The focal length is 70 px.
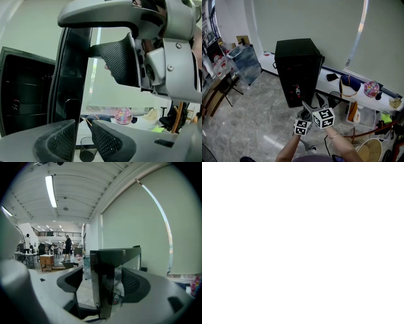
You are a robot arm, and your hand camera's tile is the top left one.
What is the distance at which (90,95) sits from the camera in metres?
1.04

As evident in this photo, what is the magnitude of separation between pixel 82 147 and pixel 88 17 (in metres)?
1.06

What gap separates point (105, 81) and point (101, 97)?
267 millimetres

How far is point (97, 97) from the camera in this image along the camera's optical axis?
1.09 m

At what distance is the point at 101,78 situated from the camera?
1.11 m

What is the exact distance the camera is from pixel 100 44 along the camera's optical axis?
0.469 ft

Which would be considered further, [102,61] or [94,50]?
[102,61]

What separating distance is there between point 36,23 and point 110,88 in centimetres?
162.2

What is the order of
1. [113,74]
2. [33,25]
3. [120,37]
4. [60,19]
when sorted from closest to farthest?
[60,19] → [113,74] → [33,25] → [120,37]

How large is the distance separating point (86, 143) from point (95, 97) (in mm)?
630

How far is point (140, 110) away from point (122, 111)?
0.73 meters

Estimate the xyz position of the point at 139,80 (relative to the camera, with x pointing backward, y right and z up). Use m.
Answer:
(-0.120, 0.064, 0.001)

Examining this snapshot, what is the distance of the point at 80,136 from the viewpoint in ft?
2.45

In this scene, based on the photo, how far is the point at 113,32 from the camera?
3.985 ft

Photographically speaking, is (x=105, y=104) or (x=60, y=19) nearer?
(x=60, y=19)

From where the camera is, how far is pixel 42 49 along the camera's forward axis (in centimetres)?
76.6

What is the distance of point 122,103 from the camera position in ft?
4.14

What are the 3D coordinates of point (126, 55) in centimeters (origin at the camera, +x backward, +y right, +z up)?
(-12.9, 4.7, 4.6)

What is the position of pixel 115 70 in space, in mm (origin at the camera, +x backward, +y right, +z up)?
(-132, 26, 19)

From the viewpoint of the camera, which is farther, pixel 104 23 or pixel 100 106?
pixel 100 106

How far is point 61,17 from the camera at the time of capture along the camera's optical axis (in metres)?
0.06

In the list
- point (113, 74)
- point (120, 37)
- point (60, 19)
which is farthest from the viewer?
point (120, 37)

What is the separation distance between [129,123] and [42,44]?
1.83m
